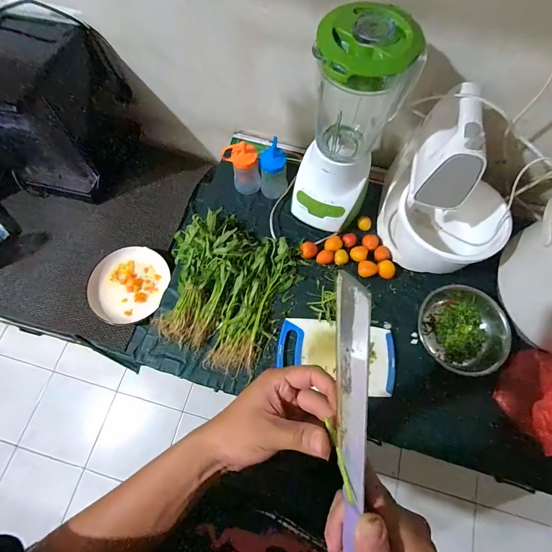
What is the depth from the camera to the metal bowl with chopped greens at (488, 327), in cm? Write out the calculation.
Edges: (418, 331), (511, 331)
True size across the line of sight ≈ 19.4 cm
Size in pixels = 511 - 418 = 93 px
Focal length ≈ 320 px
Depth = focal length * true size / size in pixels = 320 * 19.4 / 93 = 66.8 cm
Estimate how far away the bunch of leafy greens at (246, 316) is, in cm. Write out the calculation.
Edges: (284, 238), (224, 371)
True size across the line of sight ≈ 31.7 cm
Size in pixels = sqrt((284 - 224)^2 + (371 - 238)^2) = 146 px
Depth = focal length * true size / size in pixels = 320 * 31.7 / 146 = 69.5 cm
